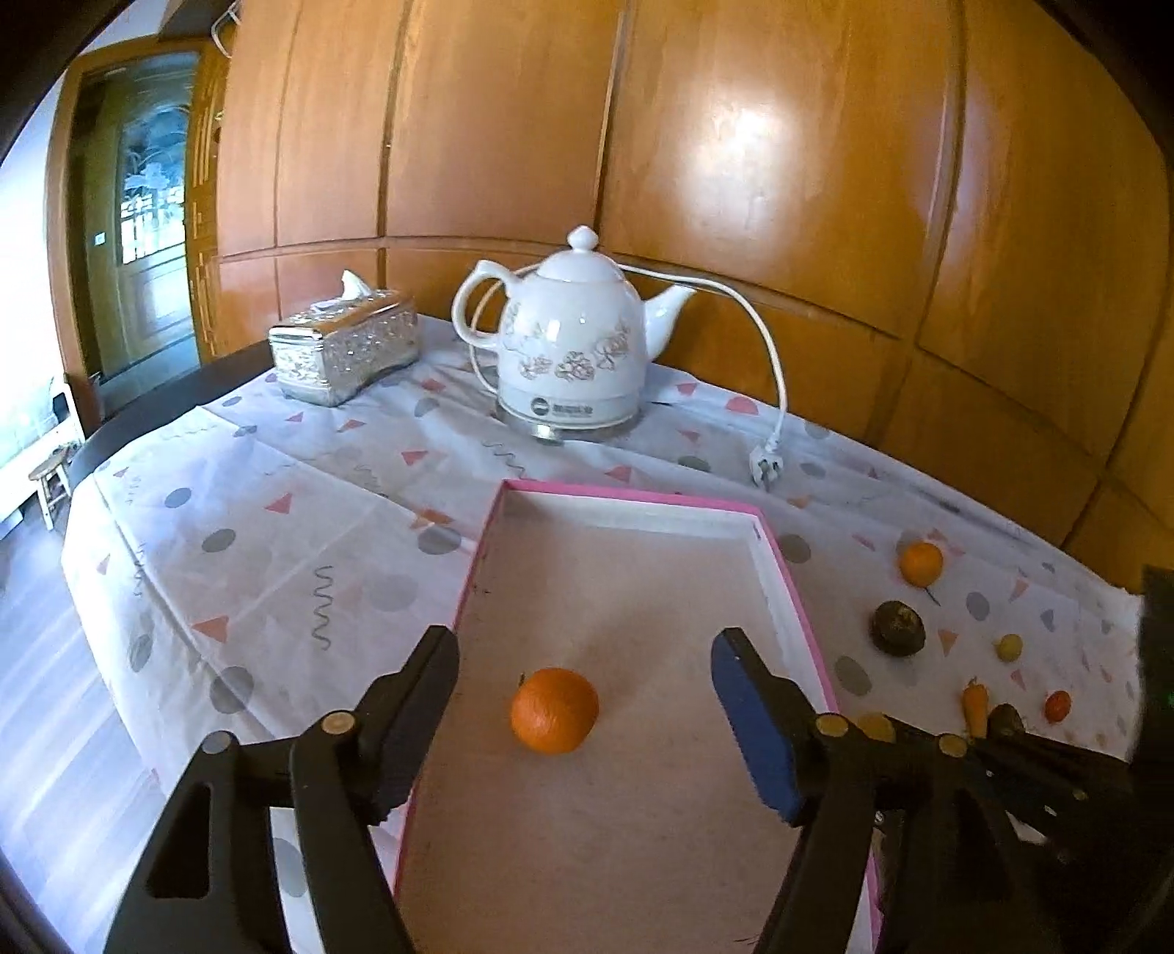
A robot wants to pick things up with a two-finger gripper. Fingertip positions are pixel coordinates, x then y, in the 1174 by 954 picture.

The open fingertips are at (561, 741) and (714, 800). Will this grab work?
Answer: No

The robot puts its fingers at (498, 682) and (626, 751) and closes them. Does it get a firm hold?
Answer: Yes

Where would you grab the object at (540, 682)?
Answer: [[488, 717], [616, 732]]

